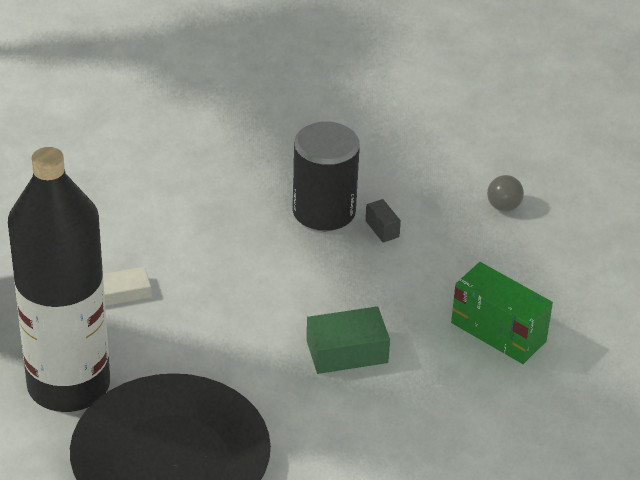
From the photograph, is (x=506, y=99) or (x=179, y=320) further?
(x=506, y=99)

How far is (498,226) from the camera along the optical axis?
215.8 centimetres

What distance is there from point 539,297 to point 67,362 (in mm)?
506

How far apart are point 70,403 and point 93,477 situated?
0.344 feet

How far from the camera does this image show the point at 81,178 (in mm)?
2199

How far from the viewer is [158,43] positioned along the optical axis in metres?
2.395

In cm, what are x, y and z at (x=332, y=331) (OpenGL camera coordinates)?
(1.3, -9.7, -197.4)

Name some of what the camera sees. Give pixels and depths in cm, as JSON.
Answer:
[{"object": "block", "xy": [126, 286], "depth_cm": 204.2}]

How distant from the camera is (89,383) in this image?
1914mm

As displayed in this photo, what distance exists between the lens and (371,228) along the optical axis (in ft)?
7.045

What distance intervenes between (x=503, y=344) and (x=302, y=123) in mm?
442

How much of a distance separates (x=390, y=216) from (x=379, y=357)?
20.8 cm

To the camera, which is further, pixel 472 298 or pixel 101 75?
pixel 101 75

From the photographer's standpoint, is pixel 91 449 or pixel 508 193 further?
pixel 508 193

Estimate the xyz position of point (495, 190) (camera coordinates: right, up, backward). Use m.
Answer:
(0.204, 0.057, -2.152)

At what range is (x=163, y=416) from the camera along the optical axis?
192.4 centimetres

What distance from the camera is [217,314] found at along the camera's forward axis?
2040 mm

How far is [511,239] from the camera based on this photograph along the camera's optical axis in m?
2.143
